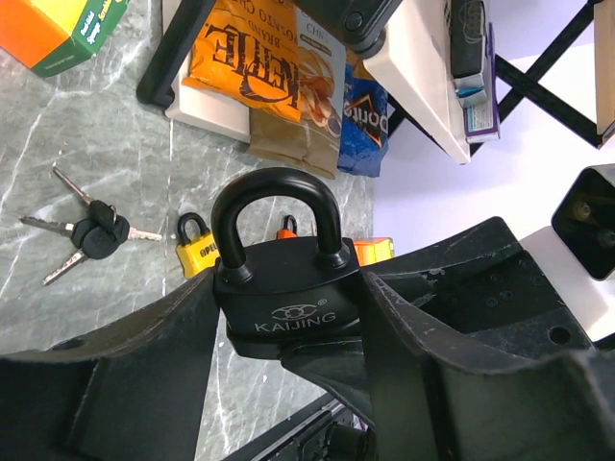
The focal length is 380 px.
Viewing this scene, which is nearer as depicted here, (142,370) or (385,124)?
(142,370)

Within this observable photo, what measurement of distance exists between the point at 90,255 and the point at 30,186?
0.065 m

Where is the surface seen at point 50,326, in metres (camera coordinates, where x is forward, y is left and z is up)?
(0.278, 0.191, -0.070)

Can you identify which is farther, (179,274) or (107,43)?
(179,274)

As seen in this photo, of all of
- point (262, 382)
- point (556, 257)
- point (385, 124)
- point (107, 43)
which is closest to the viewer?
point (556, 257)

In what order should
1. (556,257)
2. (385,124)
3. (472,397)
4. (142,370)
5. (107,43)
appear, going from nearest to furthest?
(472,397)
(142,370)
(556,257)
(107,43)
(385,124)

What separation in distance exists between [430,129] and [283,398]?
0.417m

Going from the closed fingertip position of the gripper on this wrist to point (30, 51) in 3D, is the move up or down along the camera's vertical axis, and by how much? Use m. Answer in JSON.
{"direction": "up", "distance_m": 0.140}

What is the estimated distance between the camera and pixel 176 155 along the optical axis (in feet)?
1.266

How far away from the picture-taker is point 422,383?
0.068 metres

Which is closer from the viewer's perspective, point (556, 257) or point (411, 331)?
point (411, 331)

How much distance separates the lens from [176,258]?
38.3 cm

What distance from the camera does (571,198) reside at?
0.180m

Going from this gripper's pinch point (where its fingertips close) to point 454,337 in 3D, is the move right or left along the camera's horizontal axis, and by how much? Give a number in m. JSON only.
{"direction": "right", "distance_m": 0.039}

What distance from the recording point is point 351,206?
78.2 cm

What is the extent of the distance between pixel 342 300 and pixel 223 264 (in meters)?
0.045

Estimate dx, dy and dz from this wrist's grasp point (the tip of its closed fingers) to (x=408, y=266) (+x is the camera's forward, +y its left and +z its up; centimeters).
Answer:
(3.4, -5.6, 0.1)

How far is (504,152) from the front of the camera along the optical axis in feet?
2.621

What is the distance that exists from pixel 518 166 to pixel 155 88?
0.734 m

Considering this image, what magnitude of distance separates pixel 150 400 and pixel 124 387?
1.3 cm

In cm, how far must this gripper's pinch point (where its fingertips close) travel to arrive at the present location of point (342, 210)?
60.1

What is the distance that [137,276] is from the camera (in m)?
0.344

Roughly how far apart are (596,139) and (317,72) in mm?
433

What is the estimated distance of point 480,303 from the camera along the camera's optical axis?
185 mm

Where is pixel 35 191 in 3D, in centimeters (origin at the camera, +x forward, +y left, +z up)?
(27.2, 19.8, 3.0)

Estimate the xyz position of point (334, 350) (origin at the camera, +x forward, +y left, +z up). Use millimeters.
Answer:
(148, -11, -46)

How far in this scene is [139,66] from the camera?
34.9cm
